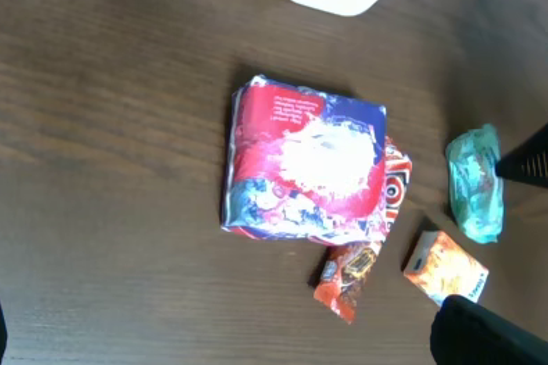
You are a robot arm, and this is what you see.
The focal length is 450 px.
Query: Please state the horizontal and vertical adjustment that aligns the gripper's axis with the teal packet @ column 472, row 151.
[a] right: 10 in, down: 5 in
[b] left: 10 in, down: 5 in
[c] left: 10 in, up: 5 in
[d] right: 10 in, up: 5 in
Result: a
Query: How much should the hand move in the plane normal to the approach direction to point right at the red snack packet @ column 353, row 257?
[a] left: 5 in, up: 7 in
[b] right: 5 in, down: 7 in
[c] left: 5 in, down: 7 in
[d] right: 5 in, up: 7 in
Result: b
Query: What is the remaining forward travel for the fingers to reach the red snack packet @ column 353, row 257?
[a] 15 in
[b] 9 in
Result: b
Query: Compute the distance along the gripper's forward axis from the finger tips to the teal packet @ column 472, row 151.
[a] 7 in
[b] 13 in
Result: b
